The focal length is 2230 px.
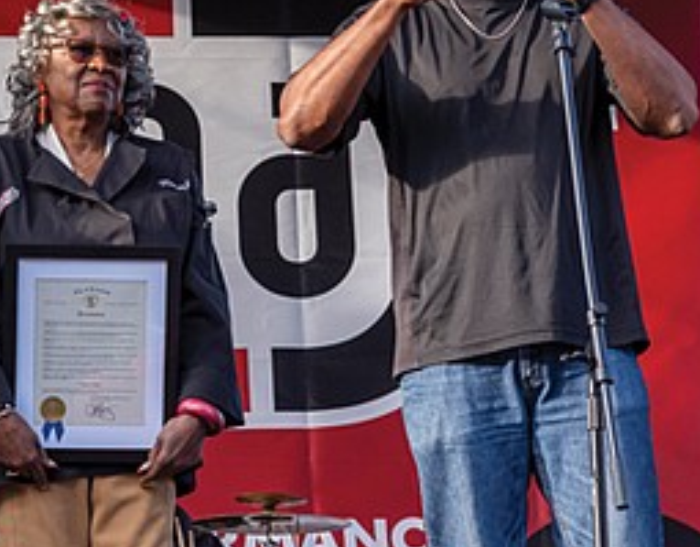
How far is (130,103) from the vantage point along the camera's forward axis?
4.52 m

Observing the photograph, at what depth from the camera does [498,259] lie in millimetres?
3907

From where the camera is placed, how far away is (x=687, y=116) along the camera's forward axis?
4.05 meters

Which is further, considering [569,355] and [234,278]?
[234,278]

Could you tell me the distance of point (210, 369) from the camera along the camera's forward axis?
432cm

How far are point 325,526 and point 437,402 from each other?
3.15 m

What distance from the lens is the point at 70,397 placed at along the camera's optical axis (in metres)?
4.20

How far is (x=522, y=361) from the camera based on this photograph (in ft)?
12.7

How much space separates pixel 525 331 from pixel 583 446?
0.71 ft

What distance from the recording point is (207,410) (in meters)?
4.24

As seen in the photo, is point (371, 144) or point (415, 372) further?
point (371, 144)

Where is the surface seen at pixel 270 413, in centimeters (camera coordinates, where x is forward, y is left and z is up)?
(724, 26, -45)

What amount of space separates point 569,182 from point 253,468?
3.37m

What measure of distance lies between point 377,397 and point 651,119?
335 centimetres

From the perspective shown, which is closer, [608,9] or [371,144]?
[608,9]

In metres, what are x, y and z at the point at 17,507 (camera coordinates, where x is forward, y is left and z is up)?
(4.12, 0.61, -0.43)

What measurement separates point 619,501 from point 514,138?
2.28 ft

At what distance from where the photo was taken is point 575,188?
12.5 ft

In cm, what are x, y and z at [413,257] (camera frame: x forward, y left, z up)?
(402, -11, 3)

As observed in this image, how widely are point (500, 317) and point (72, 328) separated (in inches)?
33.8

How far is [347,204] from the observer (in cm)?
744
